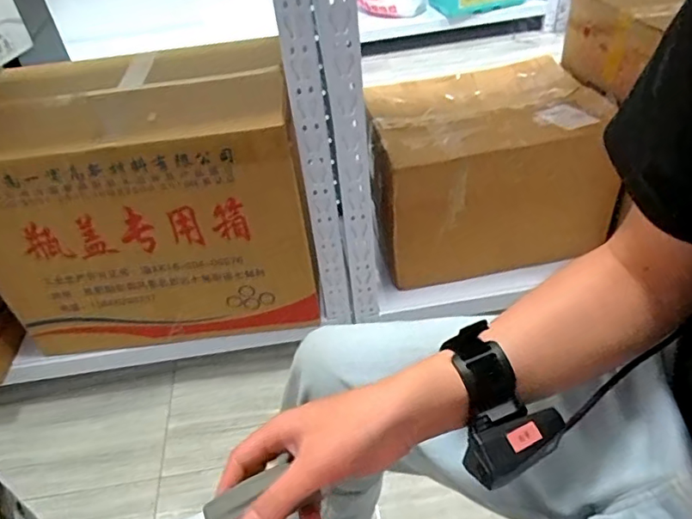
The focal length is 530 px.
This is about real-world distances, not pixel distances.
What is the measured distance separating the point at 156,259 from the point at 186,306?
13.2 cm

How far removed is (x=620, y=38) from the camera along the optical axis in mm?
1048

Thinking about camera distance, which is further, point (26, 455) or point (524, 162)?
point (26, 455)

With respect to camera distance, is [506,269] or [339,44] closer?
[339,44]

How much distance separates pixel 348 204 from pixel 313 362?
0.431 meters

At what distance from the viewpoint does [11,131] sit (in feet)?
3.212

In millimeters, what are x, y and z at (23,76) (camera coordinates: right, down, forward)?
(-671, -382, 1106)

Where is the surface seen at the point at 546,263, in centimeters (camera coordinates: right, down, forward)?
(44.0, 0.8, 118.1)

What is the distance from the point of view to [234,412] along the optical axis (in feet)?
3.788

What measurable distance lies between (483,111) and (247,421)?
0.830m

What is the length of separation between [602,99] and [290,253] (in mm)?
683

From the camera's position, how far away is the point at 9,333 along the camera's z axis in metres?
1.105

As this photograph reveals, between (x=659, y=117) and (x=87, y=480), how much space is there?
116.7 centimetres

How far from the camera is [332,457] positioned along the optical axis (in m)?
0.337

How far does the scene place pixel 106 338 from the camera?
113.0 centimetres

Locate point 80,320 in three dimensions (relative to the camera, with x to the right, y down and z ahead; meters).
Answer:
(-0.546, 0.125, 1.094)

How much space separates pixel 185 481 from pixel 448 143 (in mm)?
834

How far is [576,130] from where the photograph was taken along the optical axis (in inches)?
39.64

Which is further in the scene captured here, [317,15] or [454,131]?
[454,131]

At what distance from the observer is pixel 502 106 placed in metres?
1.139

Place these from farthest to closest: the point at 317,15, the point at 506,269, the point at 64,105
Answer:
1. the point at 506,269
2. the point at 64,105
3. the point at 317,15

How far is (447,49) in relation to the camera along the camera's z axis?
103.05 inches

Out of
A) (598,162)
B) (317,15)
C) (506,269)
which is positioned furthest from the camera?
(506,269)
